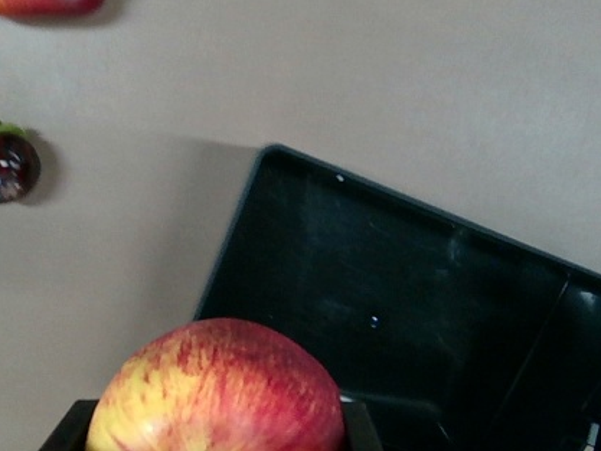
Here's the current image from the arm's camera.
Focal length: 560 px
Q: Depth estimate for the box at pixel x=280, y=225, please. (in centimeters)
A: approx. 49.5 centimeters
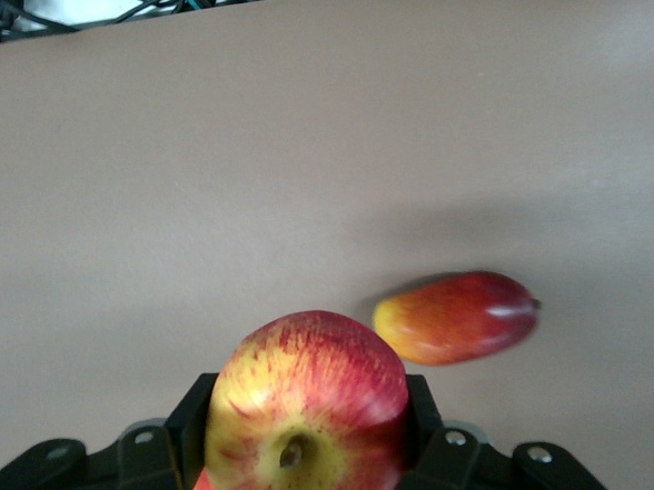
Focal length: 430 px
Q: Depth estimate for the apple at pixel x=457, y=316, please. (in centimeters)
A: approx. 30.5 centimeters
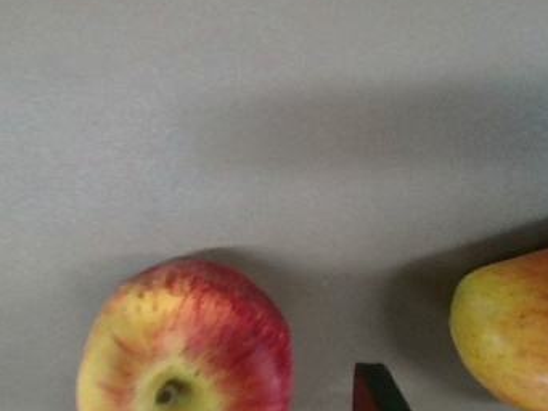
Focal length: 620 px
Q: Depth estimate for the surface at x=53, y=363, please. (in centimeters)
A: approx. 25.2 centimeters
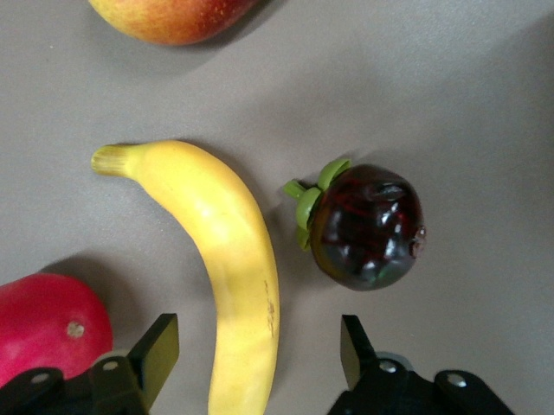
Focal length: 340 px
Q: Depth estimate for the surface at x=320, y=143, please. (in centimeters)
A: approx. 19.3 centimeters
